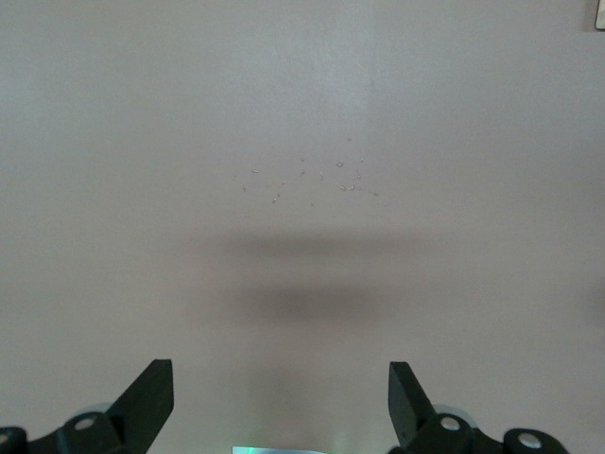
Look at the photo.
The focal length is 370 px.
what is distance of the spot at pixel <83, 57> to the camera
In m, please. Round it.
0.46 metres from the camera.
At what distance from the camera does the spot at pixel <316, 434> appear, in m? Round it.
The camera is 0.56 metres from the spot at pixel <316, 434>.
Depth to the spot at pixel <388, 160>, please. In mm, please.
It's about 464 millimetres away.
